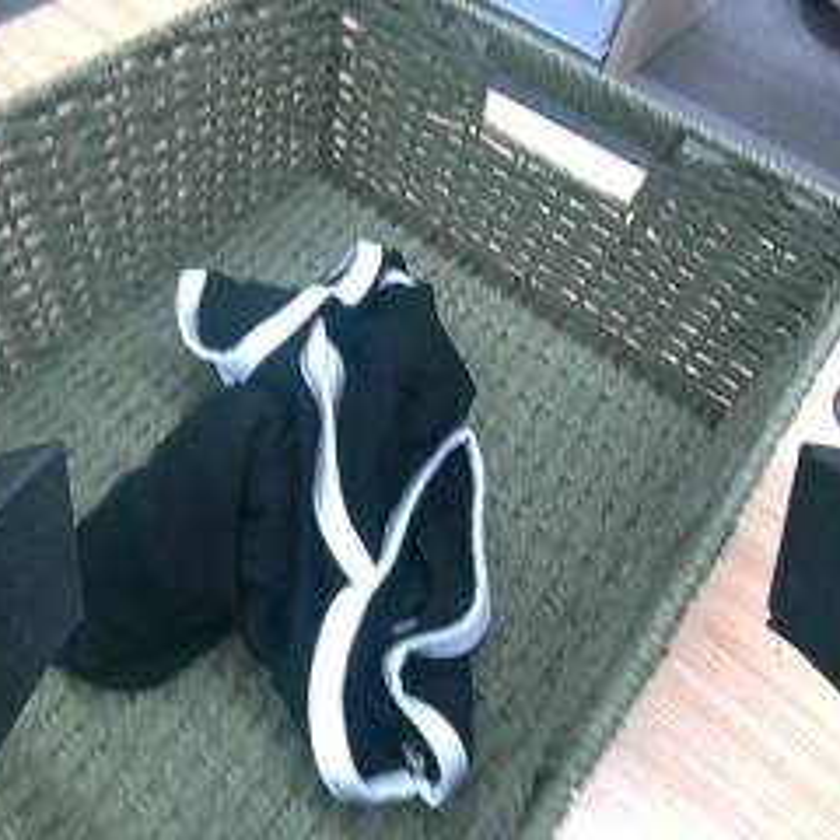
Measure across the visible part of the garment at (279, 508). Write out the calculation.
True size ≈ 12.9 cm
Edge pixels: (124, 483), (480, 541)
Size in the image = √((480 - 124)² + (541 - 483)²) = 361 px
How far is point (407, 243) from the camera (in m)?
0.396
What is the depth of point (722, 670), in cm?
29.2
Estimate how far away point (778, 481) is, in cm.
34.1
